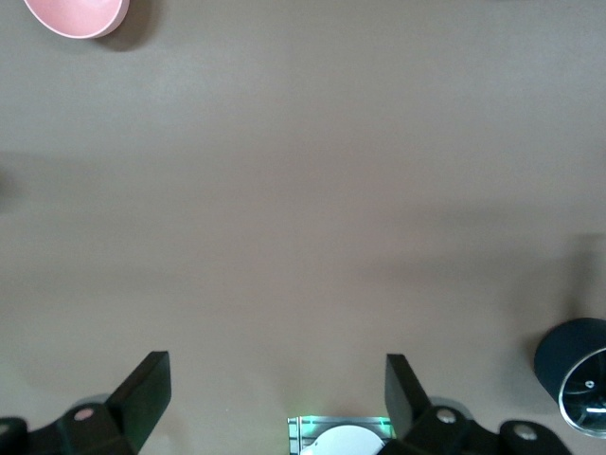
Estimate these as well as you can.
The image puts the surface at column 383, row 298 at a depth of 61 centimetres.
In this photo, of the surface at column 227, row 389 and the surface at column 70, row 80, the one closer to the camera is the surface at column 70, row 80.
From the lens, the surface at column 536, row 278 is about 59 centimetres away.
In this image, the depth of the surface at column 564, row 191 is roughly 55 centimetres.
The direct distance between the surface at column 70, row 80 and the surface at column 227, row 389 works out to 58 centimetres.
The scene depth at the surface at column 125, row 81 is 53 centimetres.
